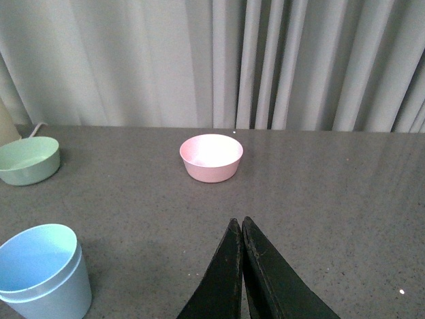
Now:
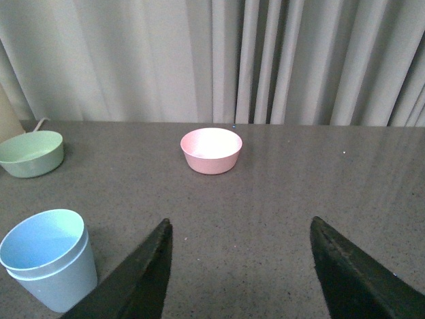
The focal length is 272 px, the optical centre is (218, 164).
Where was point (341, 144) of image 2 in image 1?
[344, 151]
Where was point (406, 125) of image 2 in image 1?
[411, 130]
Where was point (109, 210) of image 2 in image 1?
[106, 220]
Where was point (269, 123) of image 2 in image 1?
[270, 129]
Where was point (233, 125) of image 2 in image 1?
[233, 130]
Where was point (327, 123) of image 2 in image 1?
[330, 129]
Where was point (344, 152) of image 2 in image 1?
[347, 159]
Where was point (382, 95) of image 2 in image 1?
[386, 100]
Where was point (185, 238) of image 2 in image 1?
[184, 251]
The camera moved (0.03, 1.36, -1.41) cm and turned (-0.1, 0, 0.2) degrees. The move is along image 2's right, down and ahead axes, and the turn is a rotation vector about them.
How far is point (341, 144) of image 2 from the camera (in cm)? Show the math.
Match in image 1: (344, 151)
Lens distortion: small
Corrected for the turn = (344, 151) rotated by (0.1, 0, -0.2) degrees = (344, 150)
Disparity in y = 150 - 144 = 6 px, too small to triangulate
Estimated depth: about 62.3 cm
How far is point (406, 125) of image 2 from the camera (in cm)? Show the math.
Match in image 1: (411, 130)
Lens distortion: small
Corrected for the turn = (411, 130) rotated by (0.1, 0, -0.2) degrees = (411, 129)
Disparity in x = 411 - 406 = 5 px, too small to triangulate
Estimated depth: about 68.7 cm
